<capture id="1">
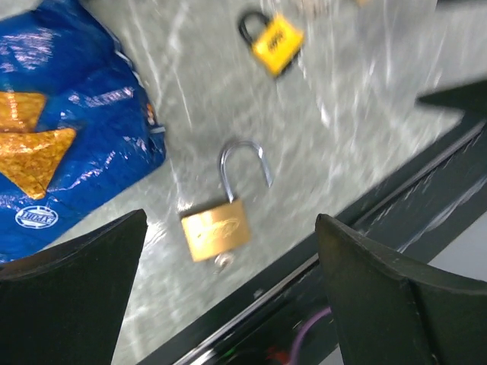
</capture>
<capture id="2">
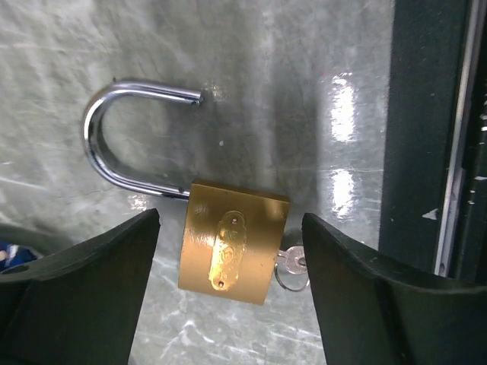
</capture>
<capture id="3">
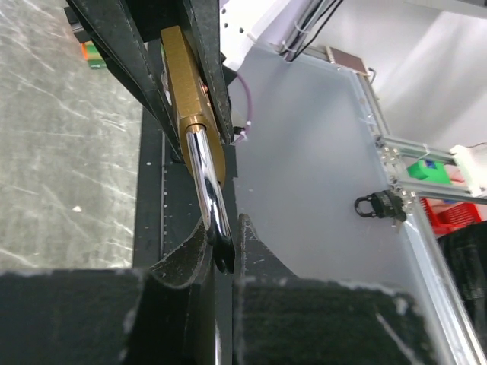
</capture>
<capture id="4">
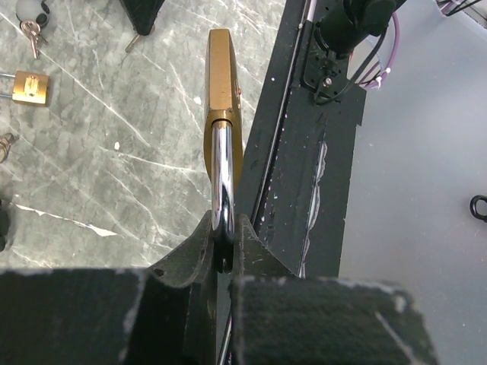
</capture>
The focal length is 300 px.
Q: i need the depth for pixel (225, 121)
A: approx. 4.4 in
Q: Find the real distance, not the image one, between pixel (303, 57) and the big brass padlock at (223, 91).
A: approx. 14.1 in
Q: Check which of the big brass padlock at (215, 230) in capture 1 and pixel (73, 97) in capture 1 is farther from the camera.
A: the big brass padlock at (215, 230) in capture 1
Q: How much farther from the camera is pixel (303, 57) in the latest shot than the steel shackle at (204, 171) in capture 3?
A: 12.4 in
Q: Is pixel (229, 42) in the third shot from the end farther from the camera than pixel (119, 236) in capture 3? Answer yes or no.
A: no
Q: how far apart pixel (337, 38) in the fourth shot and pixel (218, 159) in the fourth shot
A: approx. 15.3 in
